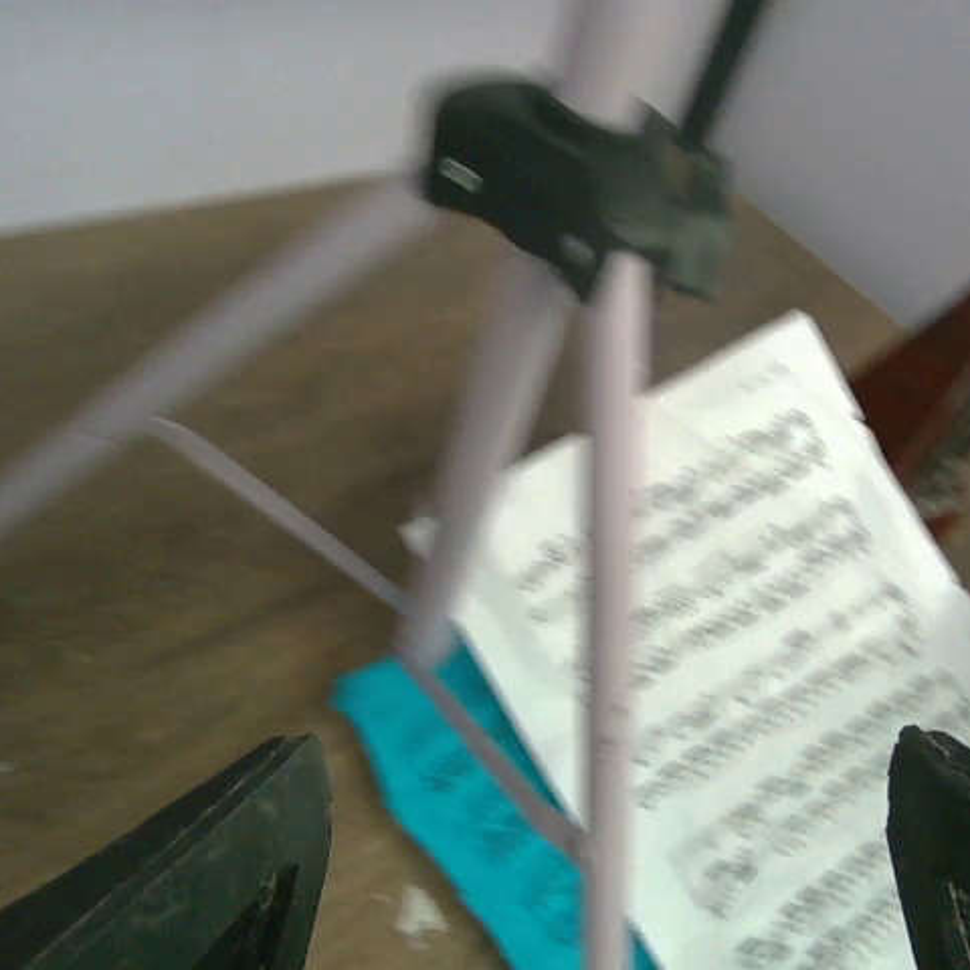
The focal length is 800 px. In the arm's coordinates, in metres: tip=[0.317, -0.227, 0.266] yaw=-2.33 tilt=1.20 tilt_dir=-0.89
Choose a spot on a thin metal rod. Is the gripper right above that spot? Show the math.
Thin metal rod: at (364, 233)
Going straight down, the gripper lands: below the picture
Gap right in the picture ≈ -0.052 m
Gap up in the picture ≈ 0.126 m
Picture right, in the arm's axes = (cos(yaw), sin(yaw)) = (cos(-2.33), sin(-2.33)) = (-0.688, -0.725)
Picture up, in the arm's axes = (-sin(yaw), cos(yaw)) = (0.725, -0.688)
Move = gap right × picture right + gap up × picture up = -0.052 × (-0.688, -0.725) + 0.126 × (0.725, -0.688) = (0.127, -0.049) m
Target = tip + move = (0.317, -0.227) + (0.127, -0.049) = (0.444, -0.276) m
Length of the move = √(0.127² + (-0.049)²) = 0.136 m
Lined up (within 0.02 m)? 0.136 ≥ 0.02, so no
